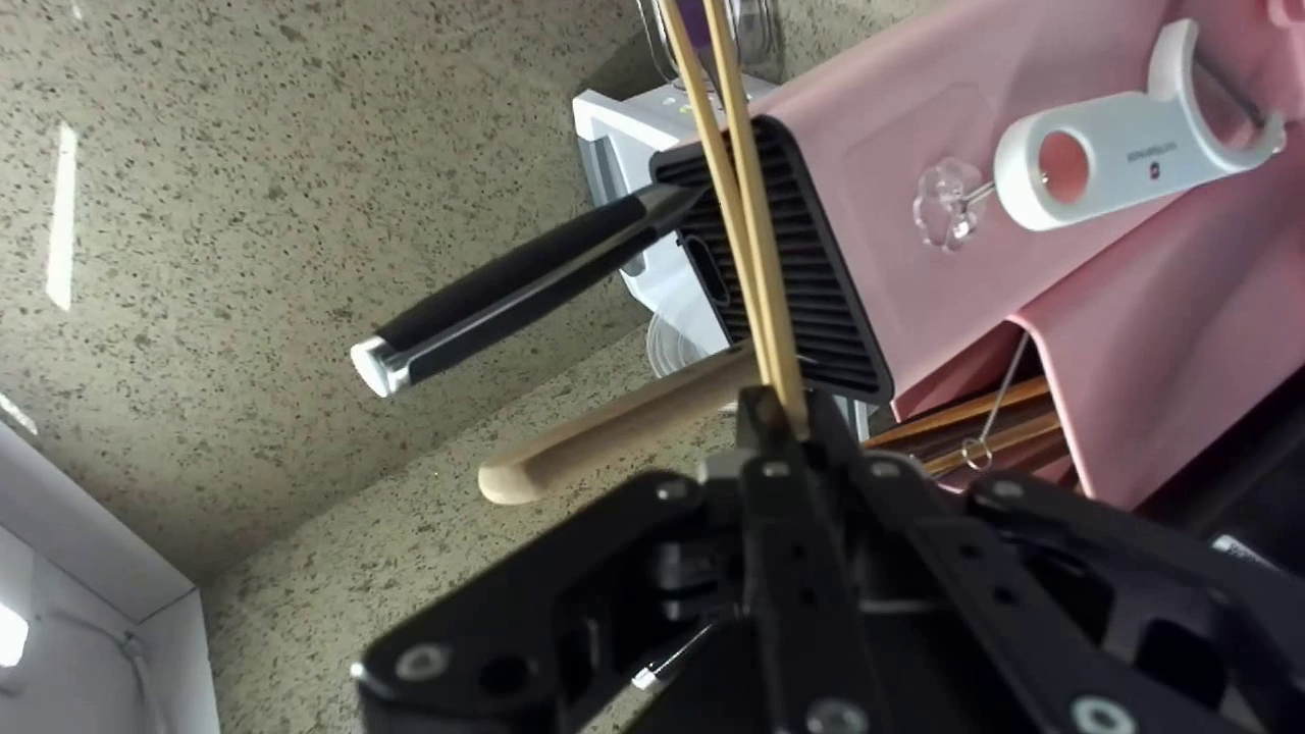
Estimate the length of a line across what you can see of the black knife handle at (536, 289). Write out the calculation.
True size ≈ 2.1 cm
Edge pixels: (514, 248), (549, 312)
Size in pixels = √((549 - 514)² + (312 - 248)²) = 73 px
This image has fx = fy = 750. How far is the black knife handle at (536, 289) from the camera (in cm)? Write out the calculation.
Depth = focal length × true size / size in pixels = 750 × 2.1 / 73 = 21.6 cm
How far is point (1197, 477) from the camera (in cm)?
27.7
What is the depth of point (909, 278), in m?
0.221
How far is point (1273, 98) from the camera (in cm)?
26.8
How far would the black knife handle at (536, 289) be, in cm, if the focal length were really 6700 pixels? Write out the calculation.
Depth = focal length × true size / size in pixels = 6700 × 2.1 / 73 = 192.7 cm
